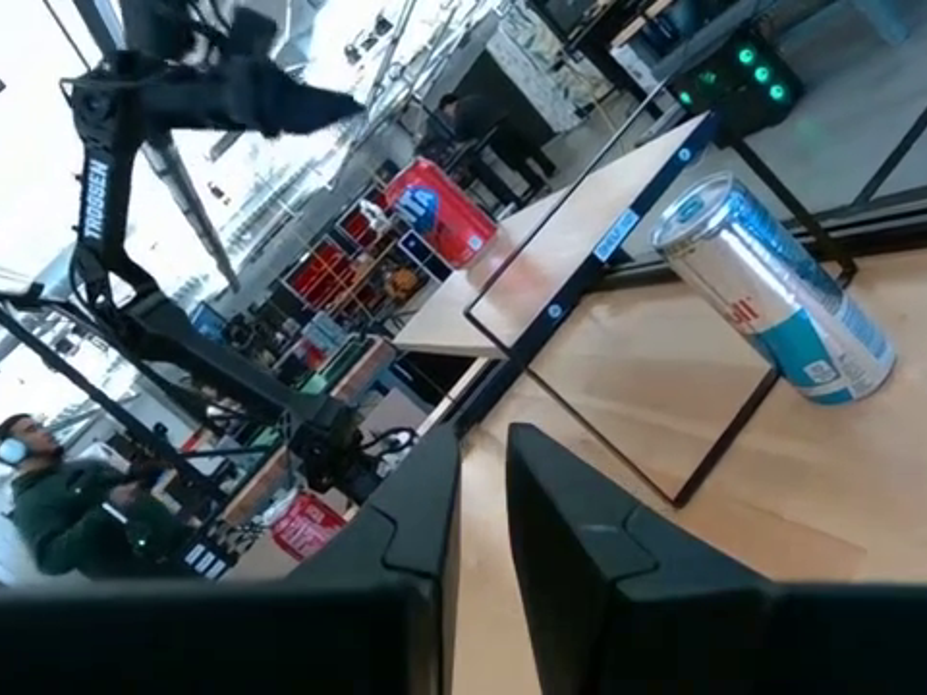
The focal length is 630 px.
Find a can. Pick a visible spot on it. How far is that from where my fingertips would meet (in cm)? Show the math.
Where the fingertips would meet: pixel (489, 454), depth ≈ 10.9 cm
Can: pixel (732, 251), depth ≈ 30.7 cm
Forward = object depth - fingertip depth = 30.7 - 10.9 = 19.8 cm
Right of the fingertips ≈ 13.9 cm
Down from the fingertips ≈ -6.5 cm
Total distance = √(forward² + right² + down²) = √(19.8² + 13.9² + (-6.5)²) = 25.0 cm
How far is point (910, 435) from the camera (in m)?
0.292
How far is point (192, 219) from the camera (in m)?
3.802
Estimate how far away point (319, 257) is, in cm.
401.0
